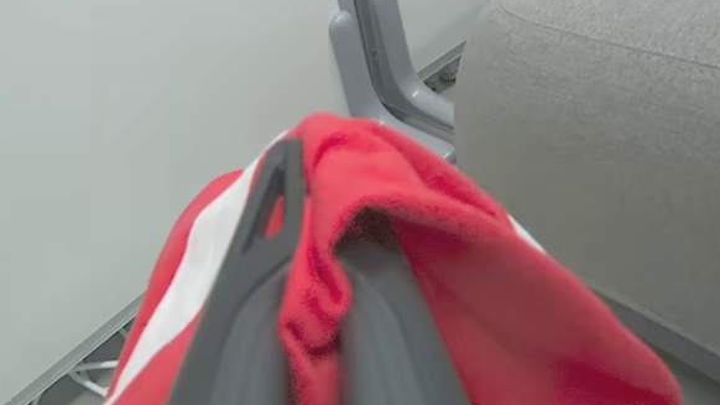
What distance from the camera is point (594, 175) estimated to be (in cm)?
45.1

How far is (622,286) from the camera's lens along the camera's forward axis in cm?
49.9

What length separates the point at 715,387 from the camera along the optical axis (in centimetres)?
57.6

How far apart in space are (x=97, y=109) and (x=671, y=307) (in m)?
0.517

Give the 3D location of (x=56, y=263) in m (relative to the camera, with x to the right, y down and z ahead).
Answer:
(-0.301, 0.060, 0.600)

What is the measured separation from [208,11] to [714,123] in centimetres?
45.9

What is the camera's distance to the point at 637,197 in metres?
0.433

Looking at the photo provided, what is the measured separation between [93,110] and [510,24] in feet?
1.272

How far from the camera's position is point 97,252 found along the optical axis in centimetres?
62.9

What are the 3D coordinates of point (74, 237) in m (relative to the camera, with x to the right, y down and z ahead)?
(-0.285, 0.035, 0.603)

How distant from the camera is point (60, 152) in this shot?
0.553 meters

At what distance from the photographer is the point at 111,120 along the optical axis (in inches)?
22.73

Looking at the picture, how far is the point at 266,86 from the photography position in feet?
2.279

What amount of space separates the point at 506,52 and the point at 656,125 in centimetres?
12.9

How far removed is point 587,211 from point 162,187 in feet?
1.398

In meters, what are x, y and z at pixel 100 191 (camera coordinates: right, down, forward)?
(-0.259, -0.011, 0.600)

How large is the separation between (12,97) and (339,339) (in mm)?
531

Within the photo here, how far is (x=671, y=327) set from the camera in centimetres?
48.8
